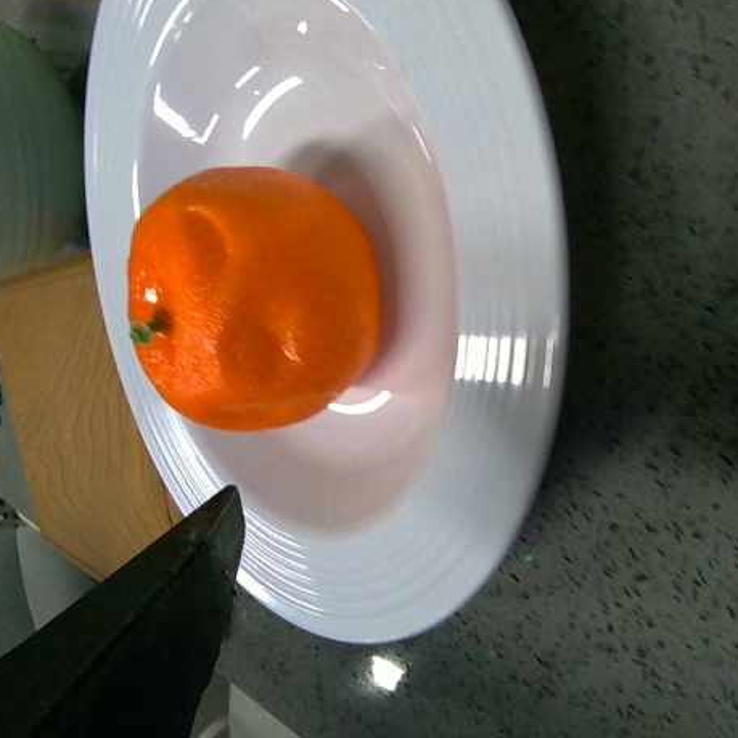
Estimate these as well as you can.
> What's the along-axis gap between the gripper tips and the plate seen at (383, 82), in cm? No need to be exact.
approx. 10cm
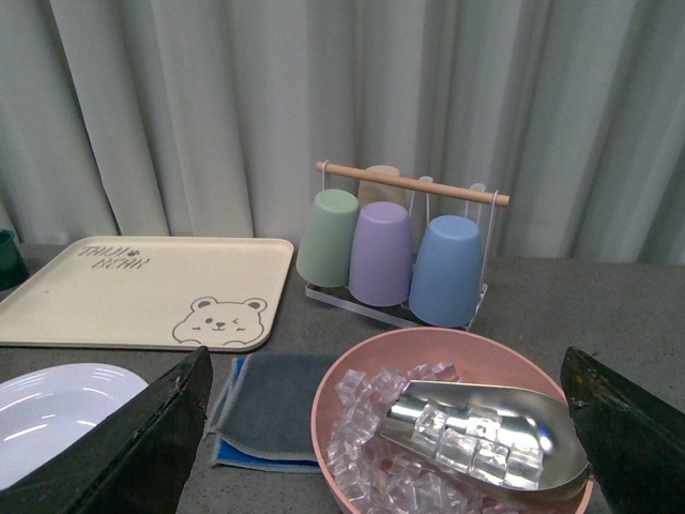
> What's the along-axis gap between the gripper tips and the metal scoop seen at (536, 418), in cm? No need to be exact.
approx. 13cm
